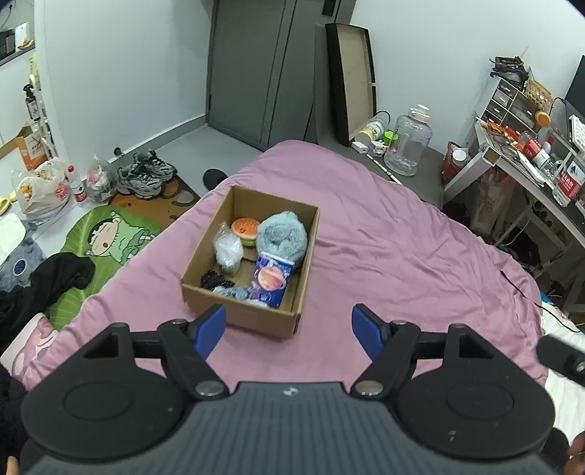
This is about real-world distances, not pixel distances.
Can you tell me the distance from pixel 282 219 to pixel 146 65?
47.82 inches

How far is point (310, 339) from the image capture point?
1.281 ft

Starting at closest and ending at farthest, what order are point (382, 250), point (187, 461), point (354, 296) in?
point (187, 461), point (354, 296), point (382, 250)

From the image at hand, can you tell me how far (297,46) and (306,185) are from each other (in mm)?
876

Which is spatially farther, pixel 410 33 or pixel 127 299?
pixel 410 33

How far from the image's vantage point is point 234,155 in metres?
1.44

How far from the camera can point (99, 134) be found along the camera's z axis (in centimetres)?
99.4

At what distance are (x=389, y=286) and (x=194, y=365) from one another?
1.496 feet

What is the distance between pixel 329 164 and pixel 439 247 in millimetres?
341

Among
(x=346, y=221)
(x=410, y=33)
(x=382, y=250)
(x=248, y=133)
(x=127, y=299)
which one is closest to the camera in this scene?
(x=127, y=299)

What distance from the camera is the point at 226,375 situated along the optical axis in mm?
339

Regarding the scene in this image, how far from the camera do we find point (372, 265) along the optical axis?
0.50 m

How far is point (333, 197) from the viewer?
1.955 feet

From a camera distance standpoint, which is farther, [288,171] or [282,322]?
[288,171]

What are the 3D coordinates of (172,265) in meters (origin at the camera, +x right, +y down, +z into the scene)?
(-0.197, 0.035, 0.428)

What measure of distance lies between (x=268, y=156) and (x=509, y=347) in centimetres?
73.1

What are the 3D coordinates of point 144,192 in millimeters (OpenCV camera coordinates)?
(-651, -233, 1084)

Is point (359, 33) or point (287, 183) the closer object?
point (287, 183)

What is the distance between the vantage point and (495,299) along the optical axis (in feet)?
1.61

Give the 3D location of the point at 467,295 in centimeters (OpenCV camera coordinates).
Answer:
(37.5, 10.9, 47.9)

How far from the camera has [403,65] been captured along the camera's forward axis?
2.763 feet

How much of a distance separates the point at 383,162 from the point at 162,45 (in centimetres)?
119.2

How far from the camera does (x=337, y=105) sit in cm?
76.6
